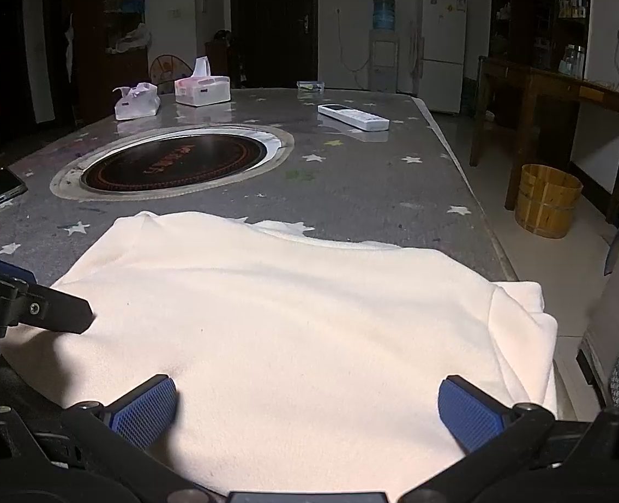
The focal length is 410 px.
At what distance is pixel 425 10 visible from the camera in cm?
365.3

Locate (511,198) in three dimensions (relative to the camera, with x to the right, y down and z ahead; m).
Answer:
(1.076, -0.297, 1.970)

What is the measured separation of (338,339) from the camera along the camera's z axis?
17.1cm

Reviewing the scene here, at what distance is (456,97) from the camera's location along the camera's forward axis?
4106mm

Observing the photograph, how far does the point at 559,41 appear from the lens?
250.6cm

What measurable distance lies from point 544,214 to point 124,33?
3.96 m

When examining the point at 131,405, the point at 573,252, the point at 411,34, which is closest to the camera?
the point at 131,405

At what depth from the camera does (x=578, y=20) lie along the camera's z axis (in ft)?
7.02

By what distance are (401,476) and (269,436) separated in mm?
47

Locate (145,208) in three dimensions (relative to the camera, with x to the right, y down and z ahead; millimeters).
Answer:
(-145, -40, 340)

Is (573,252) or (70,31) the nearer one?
(573,252)

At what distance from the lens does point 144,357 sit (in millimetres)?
145

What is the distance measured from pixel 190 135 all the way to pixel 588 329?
3.831ft

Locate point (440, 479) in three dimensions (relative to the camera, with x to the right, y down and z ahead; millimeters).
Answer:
(22, 38, 58)

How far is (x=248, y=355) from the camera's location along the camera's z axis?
16.4 centimetres

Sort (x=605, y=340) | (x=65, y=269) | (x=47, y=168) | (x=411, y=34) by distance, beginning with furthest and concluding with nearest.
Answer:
(x=411, y=34)
(x=605, y=340)
(x=47, y=168)
(x=65, y=269)

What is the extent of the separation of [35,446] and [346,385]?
115 mm

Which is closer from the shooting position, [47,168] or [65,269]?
[65,269]

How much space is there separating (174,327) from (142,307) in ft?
0.09

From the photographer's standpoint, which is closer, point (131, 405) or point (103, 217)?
point (131, 405)

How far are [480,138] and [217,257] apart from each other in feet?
9.08

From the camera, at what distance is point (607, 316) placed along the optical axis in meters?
0.88

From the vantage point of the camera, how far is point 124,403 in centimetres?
9.6
